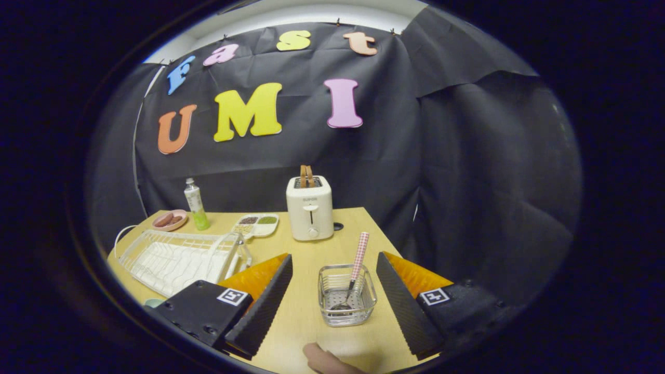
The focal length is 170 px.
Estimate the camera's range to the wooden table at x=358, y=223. 59.0cm
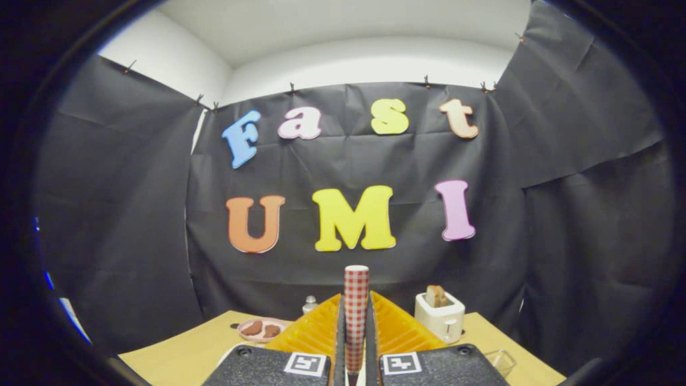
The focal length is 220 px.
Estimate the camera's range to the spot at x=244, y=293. 85.5cm
